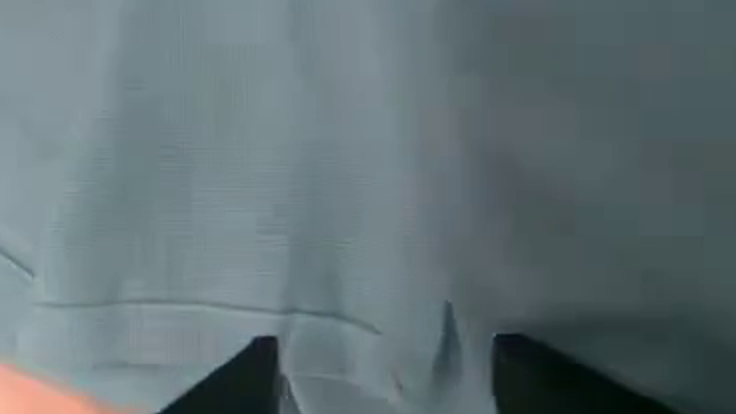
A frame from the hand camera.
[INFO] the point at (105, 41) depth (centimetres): 16
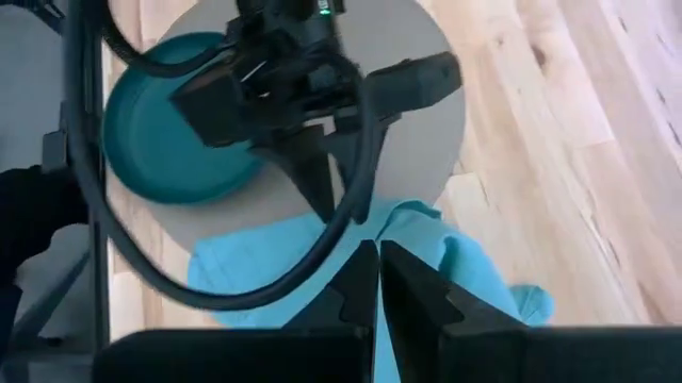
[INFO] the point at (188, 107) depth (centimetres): 18
